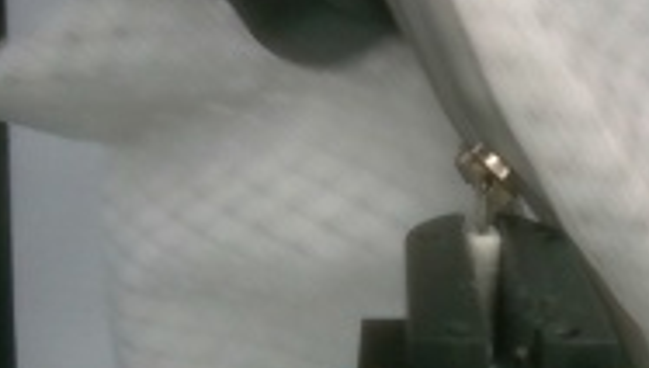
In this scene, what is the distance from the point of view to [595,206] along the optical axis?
90mm

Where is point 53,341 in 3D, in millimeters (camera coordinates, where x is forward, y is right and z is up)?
(190, -65, -39)

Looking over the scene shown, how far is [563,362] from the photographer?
0.071 m

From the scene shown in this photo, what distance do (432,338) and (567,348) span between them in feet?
0.044

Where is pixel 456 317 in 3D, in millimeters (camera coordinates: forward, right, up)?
(77, 14, -14)

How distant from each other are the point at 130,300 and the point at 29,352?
2.7 cm

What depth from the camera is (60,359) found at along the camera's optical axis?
7.39 inches

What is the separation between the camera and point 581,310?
0.076m

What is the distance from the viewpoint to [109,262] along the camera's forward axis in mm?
194

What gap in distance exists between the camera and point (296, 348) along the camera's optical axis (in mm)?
174

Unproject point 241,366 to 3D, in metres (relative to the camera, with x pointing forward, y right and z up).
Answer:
(0.177, -0.019, -0.043)

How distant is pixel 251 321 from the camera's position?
0.577ft

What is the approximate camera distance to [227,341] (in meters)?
0.178

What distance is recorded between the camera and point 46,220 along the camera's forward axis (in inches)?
8.03
